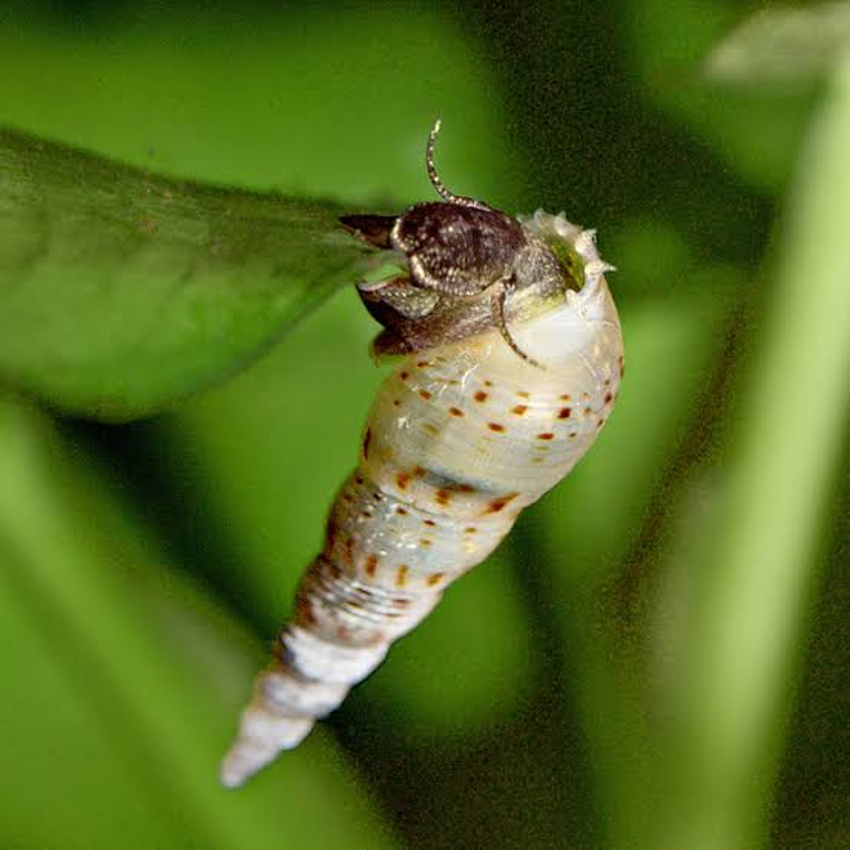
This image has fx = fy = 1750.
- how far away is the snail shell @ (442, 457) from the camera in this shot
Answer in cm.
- Roughly 5.8 centimeters.
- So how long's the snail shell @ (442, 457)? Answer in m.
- My estimate is 0.022 meters.
